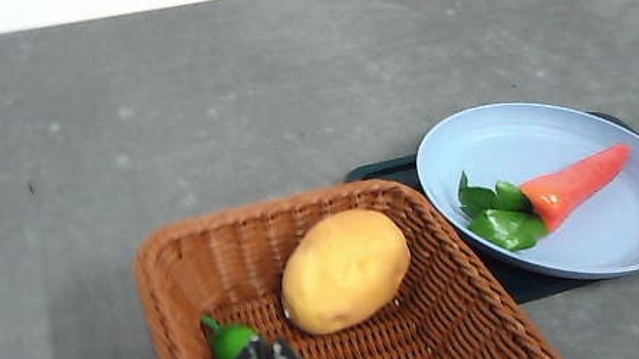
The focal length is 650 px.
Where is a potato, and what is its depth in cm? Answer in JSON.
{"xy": [346, 267], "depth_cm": 37.6}
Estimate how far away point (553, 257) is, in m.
0.47
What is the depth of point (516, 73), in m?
0.67
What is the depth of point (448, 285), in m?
0.40
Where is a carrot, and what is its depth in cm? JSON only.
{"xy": [553, 193], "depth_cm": 47.8}
